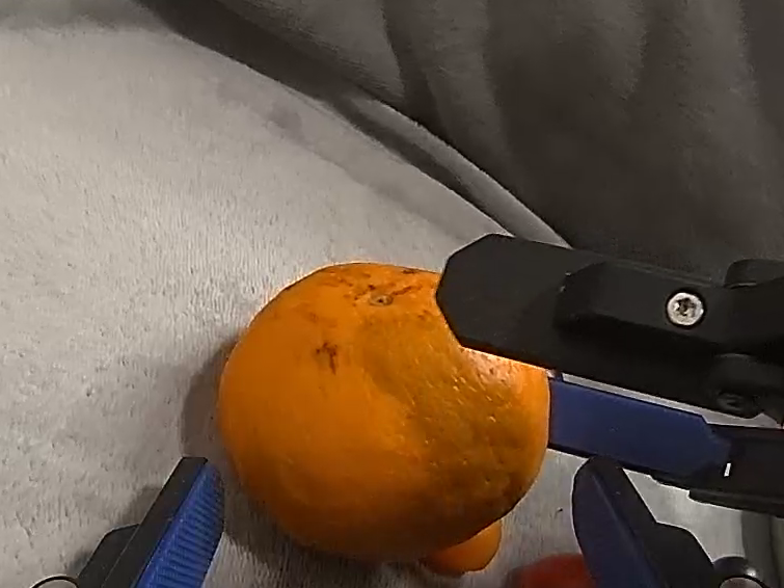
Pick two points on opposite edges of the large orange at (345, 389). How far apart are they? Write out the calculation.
True size ~ 6.2 cm
Edge pixels: (259, 311), (492, 522)
Size in the image = sqrt((492 - 259)**2 + (522 - 311)**2) = 314 px
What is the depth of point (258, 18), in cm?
21.9
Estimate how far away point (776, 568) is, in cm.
24.8
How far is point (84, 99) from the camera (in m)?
0.17
